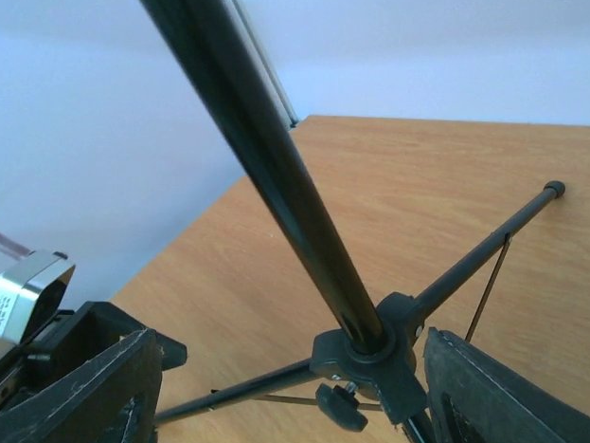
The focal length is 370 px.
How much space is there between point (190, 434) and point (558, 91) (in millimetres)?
574

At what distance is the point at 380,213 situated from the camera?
1.633 ft

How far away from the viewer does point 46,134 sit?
57.7cm

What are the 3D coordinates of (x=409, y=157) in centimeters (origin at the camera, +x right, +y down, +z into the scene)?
(17.1, -9.5, 55.7)

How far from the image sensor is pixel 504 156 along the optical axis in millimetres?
475

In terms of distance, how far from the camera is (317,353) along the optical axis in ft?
0.673

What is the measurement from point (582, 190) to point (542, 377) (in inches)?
8.49

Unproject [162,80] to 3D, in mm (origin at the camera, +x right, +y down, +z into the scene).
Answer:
(-242, -257, 670)

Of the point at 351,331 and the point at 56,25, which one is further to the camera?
the point at 56,25

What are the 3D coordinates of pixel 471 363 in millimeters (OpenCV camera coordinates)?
(35, 28, 73)

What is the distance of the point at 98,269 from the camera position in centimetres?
67.2

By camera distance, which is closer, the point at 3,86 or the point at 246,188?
the point at 3,86

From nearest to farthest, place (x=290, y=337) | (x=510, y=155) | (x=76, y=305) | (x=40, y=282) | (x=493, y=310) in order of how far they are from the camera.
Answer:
(x=40, y=282) < (x=493, y=310) < (x=290, y=337) < (x=510, y=155) < (x=76, y=305)

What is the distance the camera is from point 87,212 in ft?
2.101

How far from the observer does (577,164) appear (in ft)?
1.373

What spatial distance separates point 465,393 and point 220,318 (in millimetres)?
441

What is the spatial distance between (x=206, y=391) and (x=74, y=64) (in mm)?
530

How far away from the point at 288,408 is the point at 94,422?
0.327 metres

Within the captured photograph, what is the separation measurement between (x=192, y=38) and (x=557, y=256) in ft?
1.262

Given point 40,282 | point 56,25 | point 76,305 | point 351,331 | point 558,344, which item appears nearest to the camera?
point 351,331

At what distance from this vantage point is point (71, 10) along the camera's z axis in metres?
0.559

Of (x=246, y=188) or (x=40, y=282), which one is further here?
(x=246, y=188)

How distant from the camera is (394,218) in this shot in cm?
48.1
